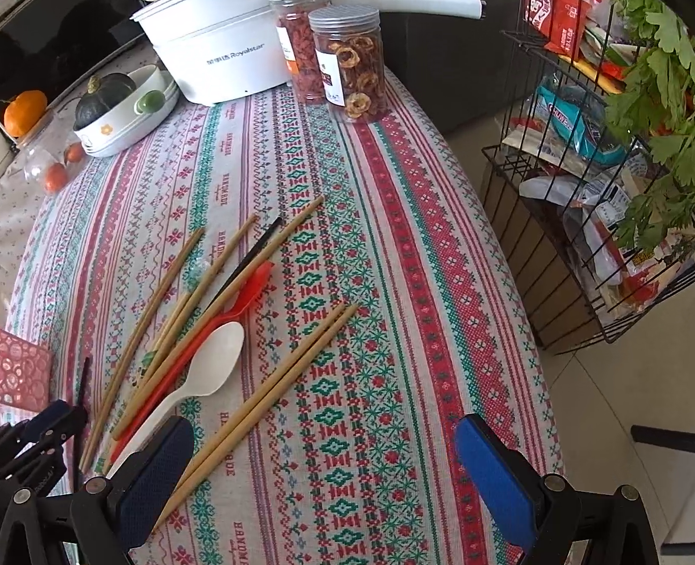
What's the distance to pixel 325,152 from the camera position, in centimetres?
26.7 centimetres
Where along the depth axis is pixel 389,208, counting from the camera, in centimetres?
22.7 centimetres
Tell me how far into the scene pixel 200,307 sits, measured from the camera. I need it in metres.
0.208 metres
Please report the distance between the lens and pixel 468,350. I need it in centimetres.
16.9 centimetres
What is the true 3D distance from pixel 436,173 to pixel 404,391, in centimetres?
17.2 centimetres
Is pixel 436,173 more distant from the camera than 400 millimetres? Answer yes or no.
No
